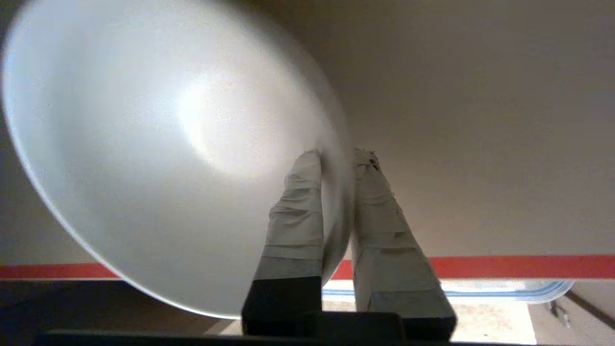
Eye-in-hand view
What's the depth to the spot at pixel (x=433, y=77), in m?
About 0.141 meters.

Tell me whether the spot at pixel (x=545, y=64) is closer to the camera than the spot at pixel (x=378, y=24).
Yes.

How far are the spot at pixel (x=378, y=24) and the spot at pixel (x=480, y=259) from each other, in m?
About 0.118 meters.

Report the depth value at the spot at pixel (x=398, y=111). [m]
About 0.144 meters.

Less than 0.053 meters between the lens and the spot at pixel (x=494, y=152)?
No.

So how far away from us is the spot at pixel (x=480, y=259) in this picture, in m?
About 0.132 meters.

